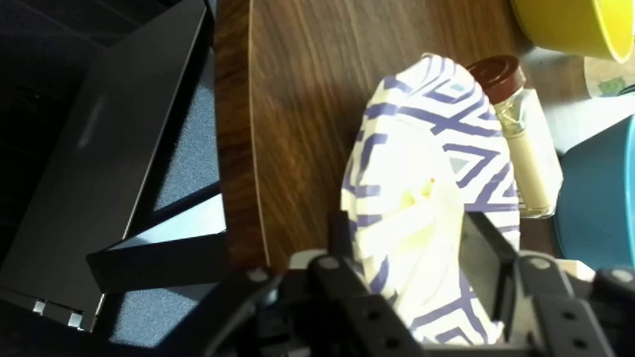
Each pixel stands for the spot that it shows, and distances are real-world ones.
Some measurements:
Query: How far is it from the point at 596,253 over to the point at 263,48?
Result: My estimate is 0.350 m.
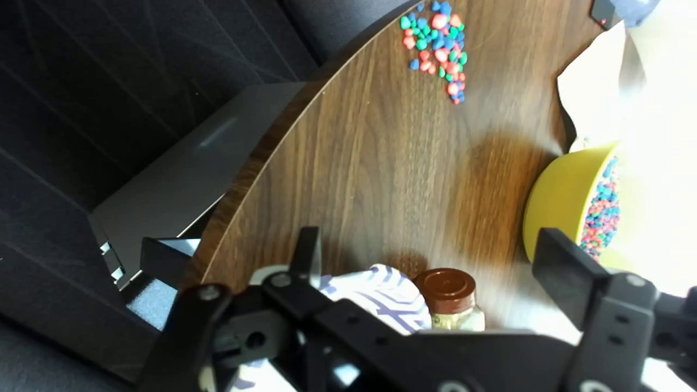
Query: How far is it from the point at 224,18 over to the point at 33,291?
Result: My estimate is 0.876 m.
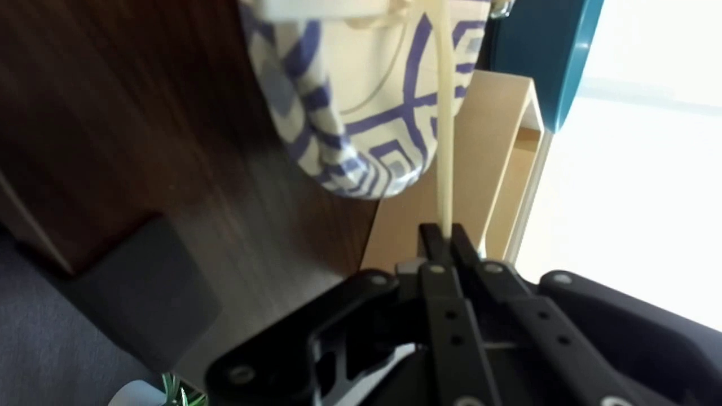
Query: How far is it from the point at 618,175 over to the point at 584,154?
Result: My estimate is 0.087 m.
